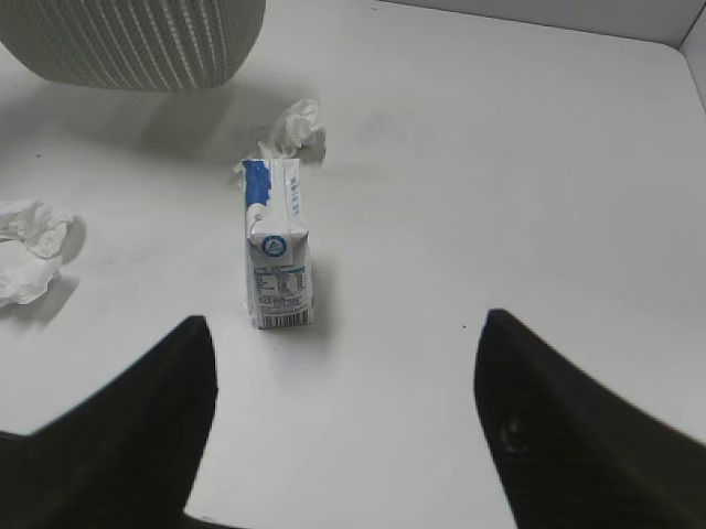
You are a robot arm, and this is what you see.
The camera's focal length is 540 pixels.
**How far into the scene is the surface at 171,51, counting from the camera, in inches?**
15.1 inches

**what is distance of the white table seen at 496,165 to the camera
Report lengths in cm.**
47.2 centimeters

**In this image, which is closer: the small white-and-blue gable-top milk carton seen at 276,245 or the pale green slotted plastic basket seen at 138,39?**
the small white-and-blue gable-top milk carton

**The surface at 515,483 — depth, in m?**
0.101 meters

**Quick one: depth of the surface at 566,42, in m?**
0.604 meters

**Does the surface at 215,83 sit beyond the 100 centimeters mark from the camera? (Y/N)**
N

